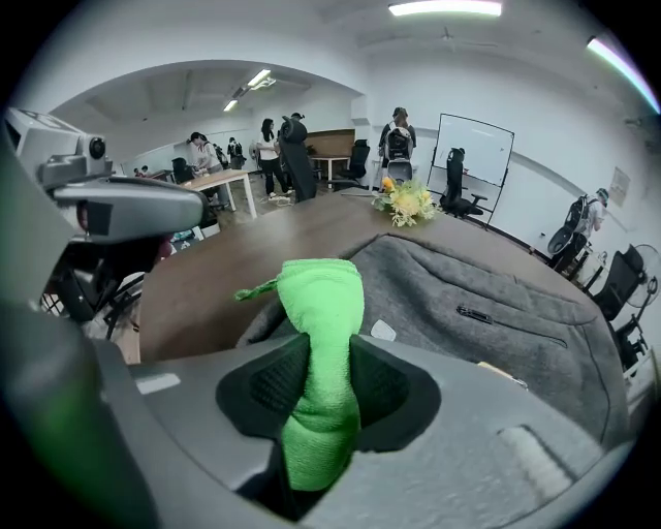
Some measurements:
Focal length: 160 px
How distant is the spot at [352, 225] from the bright green cloth seen at [322, 310]? A rough figure will do.
Answer:
0.3 meters
Tell me which of the spot at [352, 225] and the spot at [331, 135] is more distant from the lens.
Answer:
the spot at [331, 135]
Give me the range from the camera to the spot at [317, 145]. A rough figure will do.
Answer:
3.8 meters
the depth at the bright green cloth seen at [322, 310]? A rough figure will do.
Answer:
0.1 meters
What's the camera's distance to the spot at [305, 186]? A rough figure will do.
Answer:
1.0 meters
Depth estimate for the spot at [474, 223], please. A rough figure will do.
Answer:
2.2 meters
